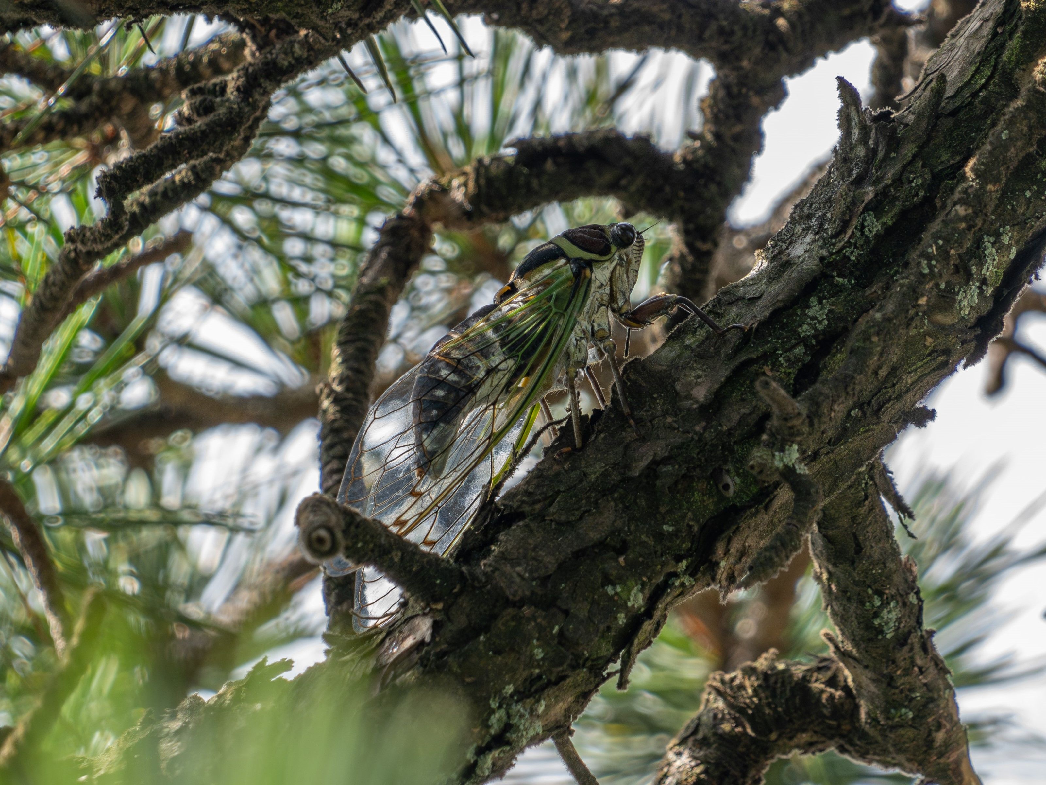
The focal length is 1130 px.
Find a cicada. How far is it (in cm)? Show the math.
Pixel: (493, 396)
Opposite edges: (336, 571), (634, 229)
Apparent span = sqrt((634 - 336)**2 + (571 - 229)**2) = 454 px
Physical span ~ 5.6 cm
Distance = focal length * physical span / apparent span = 1130 * 5.6 / 454 = 13.9 cm
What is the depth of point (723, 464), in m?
0.110
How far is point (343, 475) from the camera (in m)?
0.132
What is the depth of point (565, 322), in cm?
14.3
